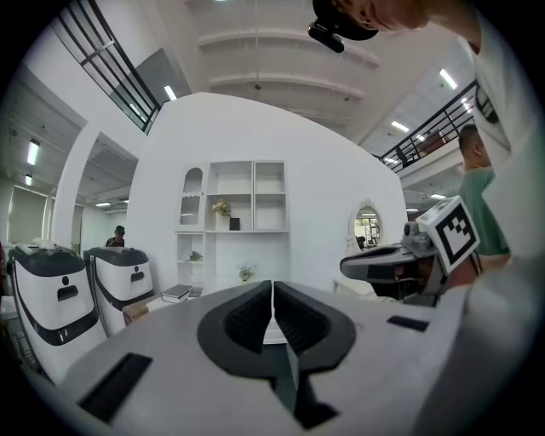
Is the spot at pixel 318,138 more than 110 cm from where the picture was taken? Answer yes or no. yes
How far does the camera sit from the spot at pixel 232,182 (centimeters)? 130.3 cm
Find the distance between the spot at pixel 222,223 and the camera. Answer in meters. 1.226 m
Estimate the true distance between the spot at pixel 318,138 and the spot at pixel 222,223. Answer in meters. 1.602 m
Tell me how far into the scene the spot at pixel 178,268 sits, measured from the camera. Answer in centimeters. 91.7 cm
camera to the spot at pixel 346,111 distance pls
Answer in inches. 109.5 in
